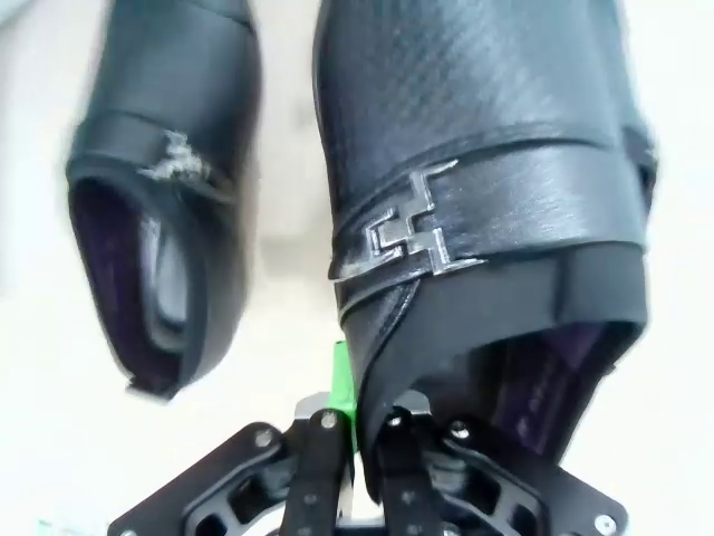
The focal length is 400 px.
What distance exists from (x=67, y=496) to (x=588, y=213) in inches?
22.79

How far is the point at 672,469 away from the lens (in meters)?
0.362

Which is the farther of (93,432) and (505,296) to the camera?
(93,432)

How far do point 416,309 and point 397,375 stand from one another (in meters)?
0.017

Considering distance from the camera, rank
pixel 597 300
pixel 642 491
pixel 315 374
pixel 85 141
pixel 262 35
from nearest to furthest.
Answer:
pixel 597 300 → pixel 85 141 → pixel 262 35 → pixel 315 374 → pixel 642 491

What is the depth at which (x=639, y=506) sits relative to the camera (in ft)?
1.261

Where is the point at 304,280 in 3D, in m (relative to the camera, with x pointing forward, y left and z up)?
(0.262, 0.035, -0.002)

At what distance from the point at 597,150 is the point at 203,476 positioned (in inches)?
4.67

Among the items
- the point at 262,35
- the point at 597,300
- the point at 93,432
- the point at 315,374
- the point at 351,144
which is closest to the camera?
the point at 597,300

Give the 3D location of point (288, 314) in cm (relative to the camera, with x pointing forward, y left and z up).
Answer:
(27.1, 4.7, -2.4)

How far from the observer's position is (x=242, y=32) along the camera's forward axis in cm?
18.0

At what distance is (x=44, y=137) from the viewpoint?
0.217 metres

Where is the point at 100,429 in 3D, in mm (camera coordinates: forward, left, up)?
(314, 245, -144)

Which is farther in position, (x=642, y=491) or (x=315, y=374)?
(x=642, y=491)

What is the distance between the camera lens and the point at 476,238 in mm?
81

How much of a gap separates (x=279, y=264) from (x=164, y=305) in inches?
3.05

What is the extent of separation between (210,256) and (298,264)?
8.6 centimetres

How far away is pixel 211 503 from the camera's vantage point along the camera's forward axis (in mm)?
80

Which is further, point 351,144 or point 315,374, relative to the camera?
point 315,374

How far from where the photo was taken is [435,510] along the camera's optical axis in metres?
0.076

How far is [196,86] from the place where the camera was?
0.168 metres

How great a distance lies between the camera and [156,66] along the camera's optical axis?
0.158m
